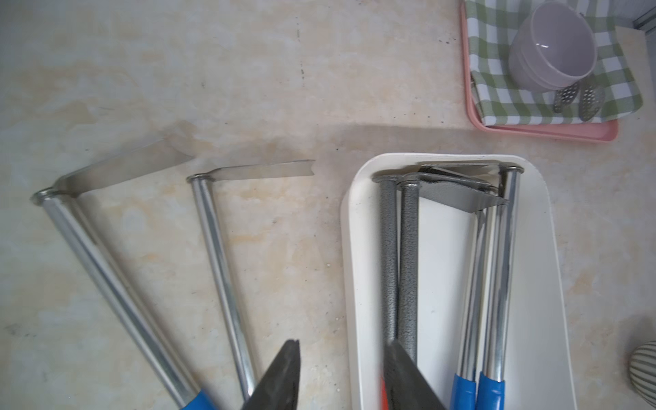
1. Cutting away the image from the top down, is the speckled rough-coated shaft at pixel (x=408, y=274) gone before the blade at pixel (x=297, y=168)?
a) yes
b) no
b
2. To tow the speckled rough-coated shaft over to the blade, which way should the robot drag it, right or left?
a) right
b) left
b
3. Is it untrue that the speckled rough-coated shaft is not left of the blade?
a) no
b) yes
a
